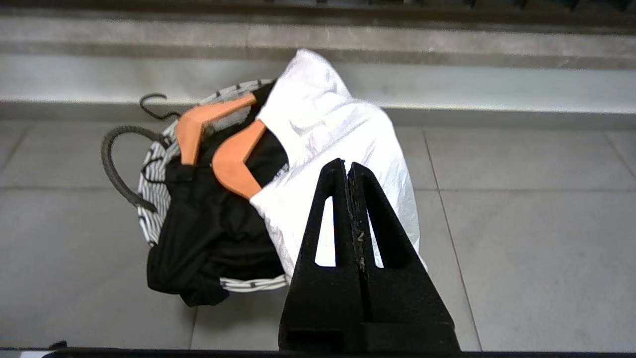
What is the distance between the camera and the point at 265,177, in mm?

474

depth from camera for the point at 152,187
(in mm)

492

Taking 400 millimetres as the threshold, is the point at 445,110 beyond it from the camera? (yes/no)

Yes.

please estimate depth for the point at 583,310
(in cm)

72.6

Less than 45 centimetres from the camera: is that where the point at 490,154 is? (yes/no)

No.

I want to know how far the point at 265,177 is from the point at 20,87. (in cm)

88.2

